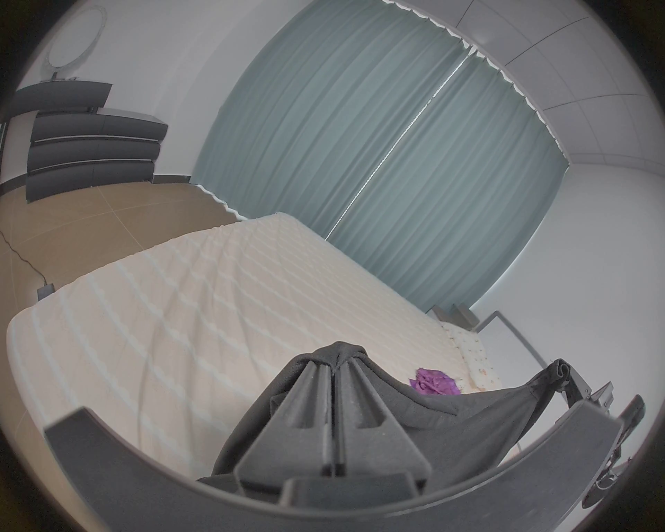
> is the surface at (189, 295) more distant from the lens than the surface at (261, 272)
True or false?
false
> What is the direct line distance between the surface at (189, 295) and the surface at (409, 298) in feet?
5.8 feet
> Does the surface at (409, 298) lie beyond 2.9 feet of the camera? True or false?
true
> How far away from the viewer does the surface at (222, 241) sit in feet?
1.8 feet
> Tell me how far into the scene the surface at (443, 259) sits, measured from the camera. I need it in feet.
5.0 feet
> I want to know how far the surface at (222, 241) is from the surface at (443, 259). I need it in feet.
5.6 feet
> Depth of the surface at (396, 269) from the viewer in feet?
5.3 feet
